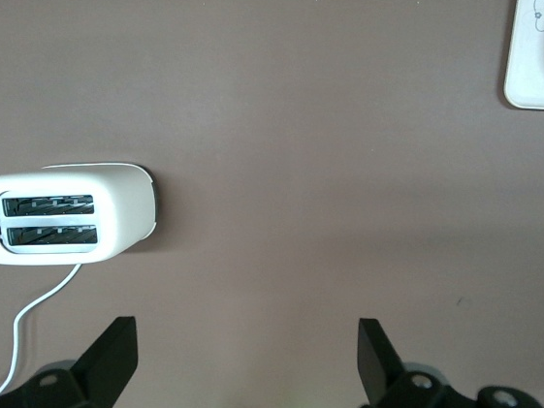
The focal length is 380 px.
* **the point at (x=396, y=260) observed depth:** 66.6 cm
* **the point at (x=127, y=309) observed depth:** 70.0 cm
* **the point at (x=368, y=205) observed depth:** 65.2 cm
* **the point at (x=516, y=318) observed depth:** 67.7 cm
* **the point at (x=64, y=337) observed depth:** 71.4 cm
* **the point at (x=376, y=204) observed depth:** 65.1 cm
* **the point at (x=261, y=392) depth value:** 71.8 cm
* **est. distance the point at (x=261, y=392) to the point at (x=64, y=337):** 39.0 cm
